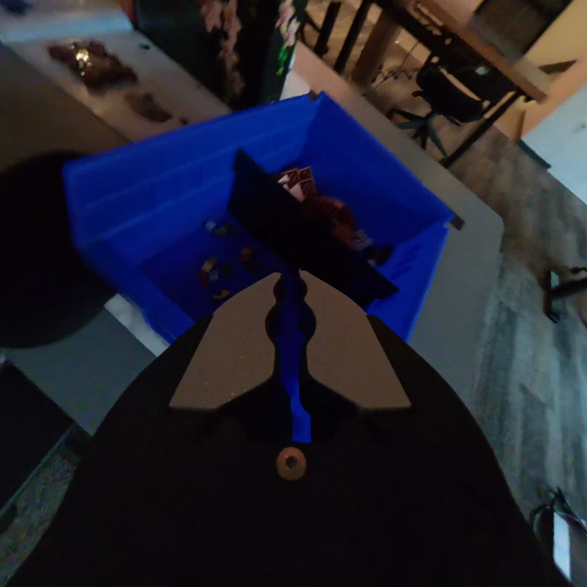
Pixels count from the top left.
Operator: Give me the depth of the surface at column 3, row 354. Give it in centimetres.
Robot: 17.2 cm
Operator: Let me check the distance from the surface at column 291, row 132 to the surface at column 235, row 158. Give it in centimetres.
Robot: 9.6 cm
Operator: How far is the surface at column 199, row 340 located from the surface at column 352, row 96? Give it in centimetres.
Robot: 70.1 cm
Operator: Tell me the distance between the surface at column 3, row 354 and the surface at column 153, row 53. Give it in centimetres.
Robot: 44.9 cm
